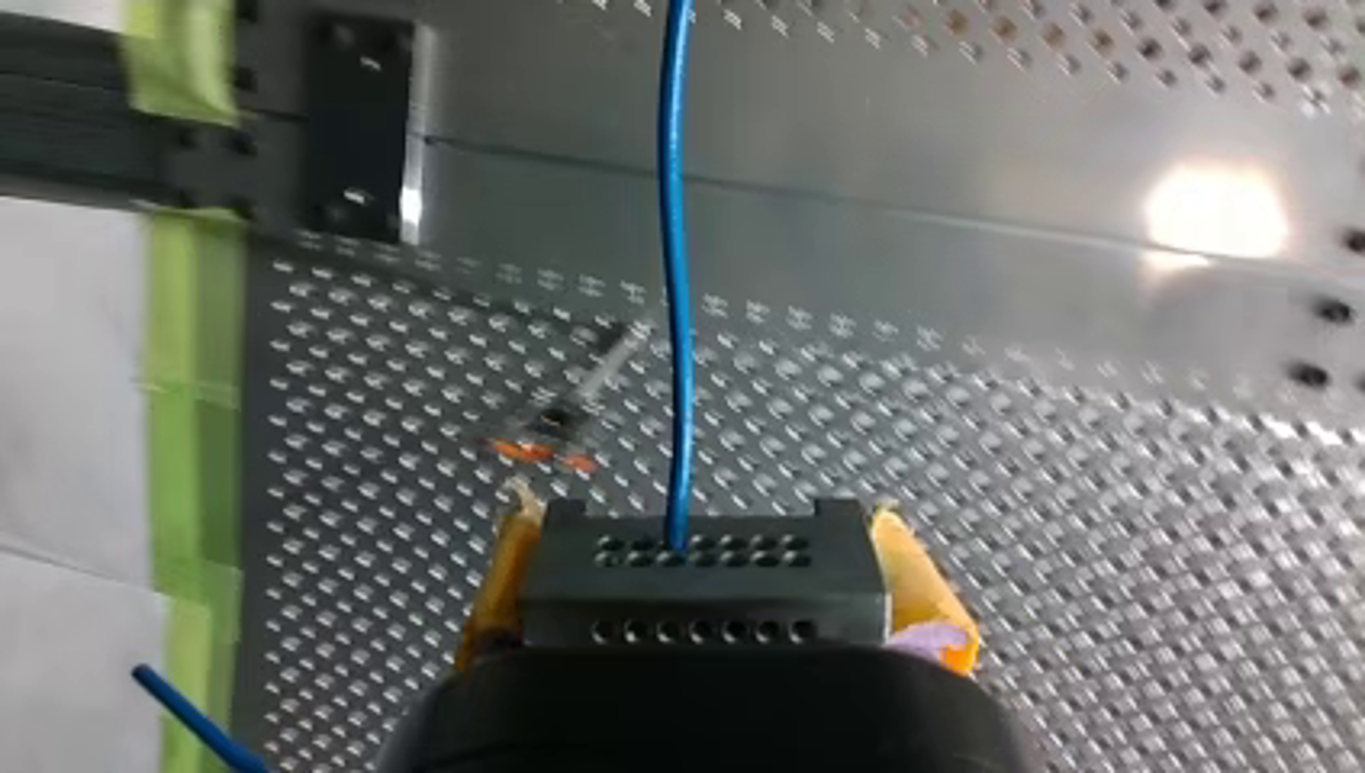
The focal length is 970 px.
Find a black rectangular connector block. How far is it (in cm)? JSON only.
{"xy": [358, 75], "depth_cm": 43.9}
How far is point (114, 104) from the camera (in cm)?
46.5
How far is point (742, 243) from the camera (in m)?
0.443
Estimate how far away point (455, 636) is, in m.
0.522
